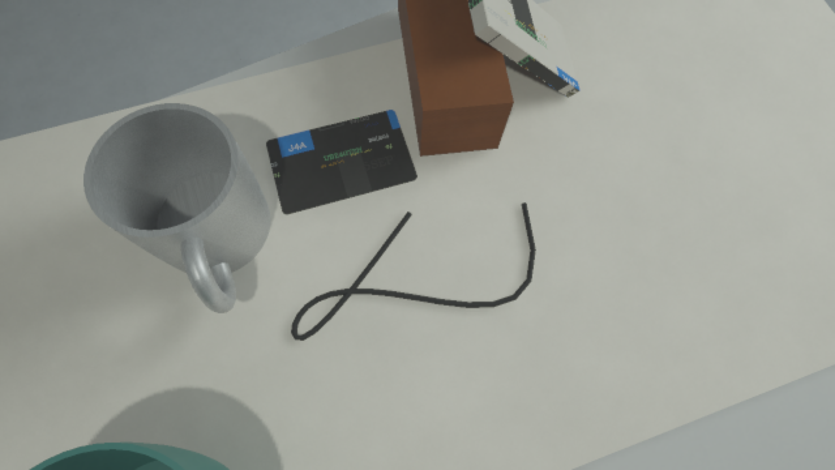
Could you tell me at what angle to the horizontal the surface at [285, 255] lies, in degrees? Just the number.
0
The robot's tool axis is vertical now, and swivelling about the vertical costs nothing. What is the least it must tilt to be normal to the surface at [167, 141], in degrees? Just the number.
89
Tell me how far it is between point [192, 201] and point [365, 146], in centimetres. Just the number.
11
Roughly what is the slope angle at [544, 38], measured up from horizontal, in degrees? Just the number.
43
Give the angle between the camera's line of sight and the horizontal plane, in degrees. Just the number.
69
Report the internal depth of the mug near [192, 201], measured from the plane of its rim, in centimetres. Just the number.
6
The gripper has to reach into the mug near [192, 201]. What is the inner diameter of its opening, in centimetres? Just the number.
6
